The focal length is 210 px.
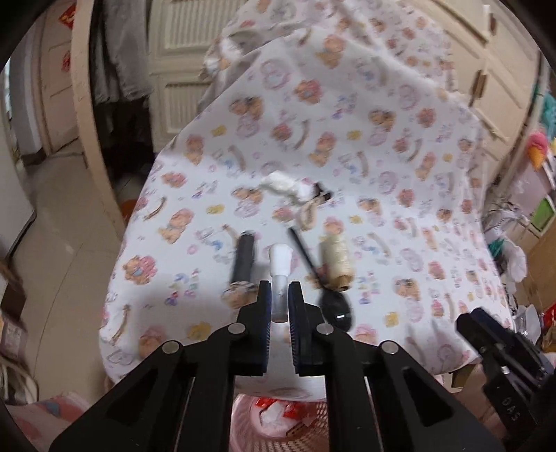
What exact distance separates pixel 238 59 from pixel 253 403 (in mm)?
652

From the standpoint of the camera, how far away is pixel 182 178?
0.25m

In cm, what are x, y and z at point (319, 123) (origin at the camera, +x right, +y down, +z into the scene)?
(5.1, -13.0, 23.0)

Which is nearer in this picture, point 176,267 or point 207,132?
point 176,267

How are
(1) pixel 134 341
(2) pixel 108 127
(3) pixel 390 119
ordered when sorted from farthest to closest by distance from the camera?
(2) pixel 108 127
(3) pixel 390 119
(1) pixel 134 341

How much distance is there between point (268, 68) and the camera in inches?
7.02

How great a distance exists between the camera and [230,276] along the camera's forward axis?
0.17 metres

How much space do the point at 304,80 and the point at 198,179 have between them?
17.7cm

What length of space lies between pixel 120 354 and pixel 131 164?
1191 millimetres

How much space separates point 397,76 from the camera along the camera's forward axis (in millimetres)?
175

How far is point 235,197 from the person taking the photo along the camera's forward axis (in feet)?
0.80

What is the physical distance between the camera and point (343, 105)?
0.21 metres

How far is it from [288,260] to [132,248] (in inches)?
5.82

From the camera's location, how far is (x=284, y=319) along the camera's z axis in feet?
0.36

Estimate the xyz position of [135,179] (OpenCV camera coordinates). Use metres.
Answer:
(-0.727, -0.272, 0.905)

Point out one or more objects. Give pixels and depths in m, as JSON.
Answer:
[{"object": "small white-capped tube", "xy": [279, 264], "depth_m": 0.133}]

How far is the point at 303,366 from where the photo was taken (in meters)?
0.06

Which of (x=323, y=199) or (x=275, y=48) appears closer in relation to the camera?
(x=275, y=48)
